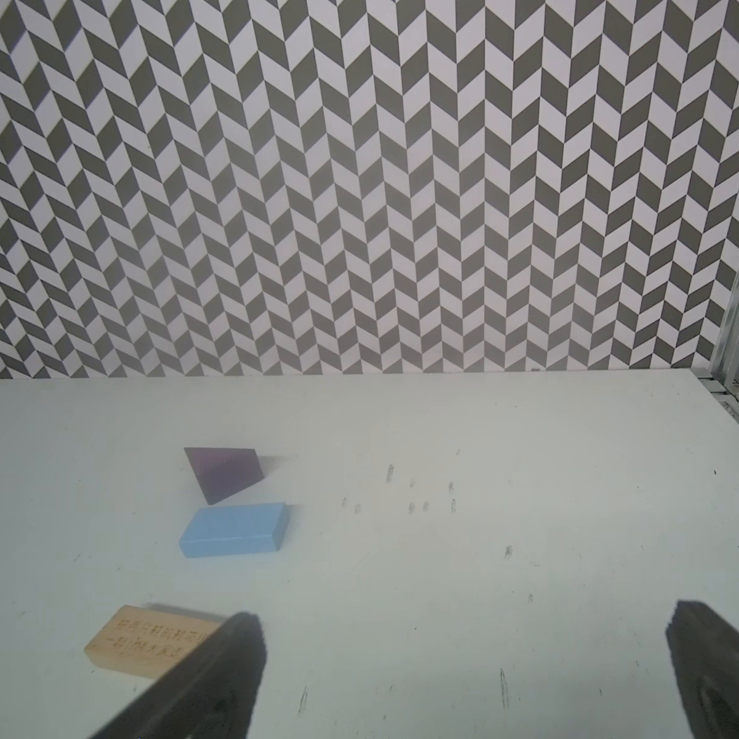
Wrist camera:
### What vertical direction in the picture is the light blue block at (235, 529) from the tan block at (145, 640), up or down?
up

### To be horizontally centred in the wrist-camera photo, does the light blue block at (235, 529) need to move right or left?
right

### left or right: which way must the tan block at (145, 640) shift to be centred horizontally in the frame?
right

